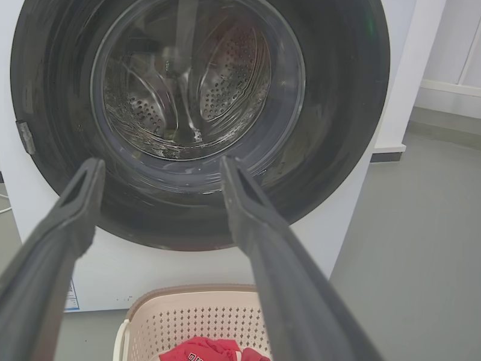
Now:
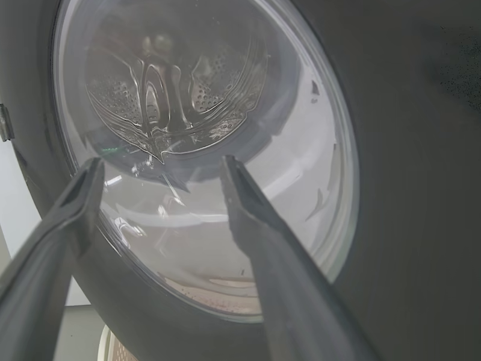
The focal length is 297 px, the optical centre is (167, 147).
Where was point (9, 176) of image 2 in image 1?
[27, 185]
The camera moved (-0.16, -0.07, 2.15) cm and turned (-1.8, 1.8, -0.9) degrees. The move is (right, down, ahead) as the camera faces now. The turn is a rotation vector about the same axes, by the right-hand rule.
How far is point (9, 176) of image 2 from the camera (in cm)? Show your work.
Match in image 1: (27, 185)
Lens distortion: small
Without the rotation = (27, 185) rotated by (1.8, -1.8, 0.9) degrees = (15, 174)
Shift in x = 15 - 9 = 6 px, too small to triangulate
Estimated depth ≈ 44.7 cm
